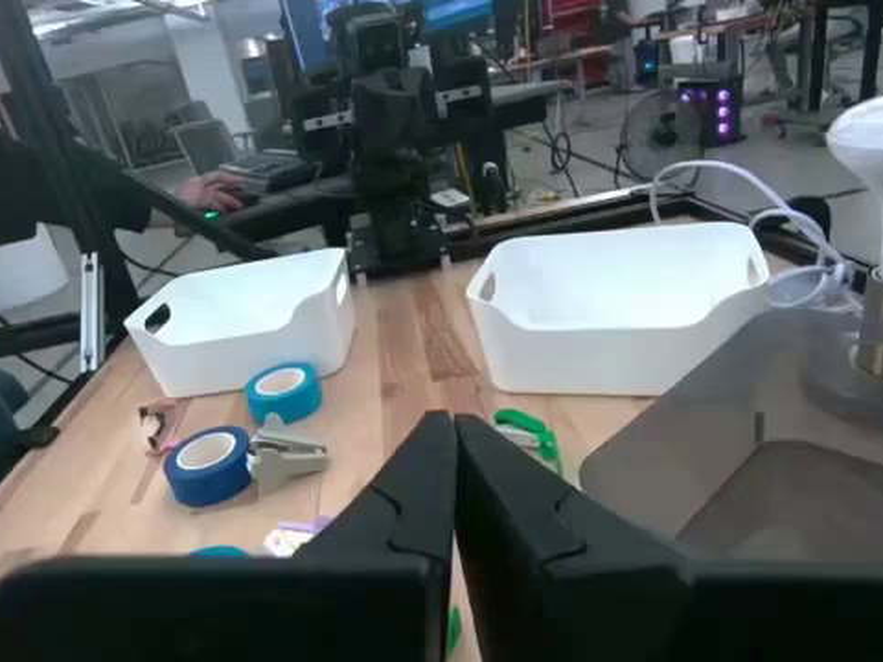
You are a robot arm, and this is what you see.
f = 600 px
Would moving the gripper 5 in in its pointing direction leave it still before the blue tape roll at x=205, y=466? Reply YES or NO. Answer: YES
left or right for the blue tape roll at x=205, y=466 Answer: Left
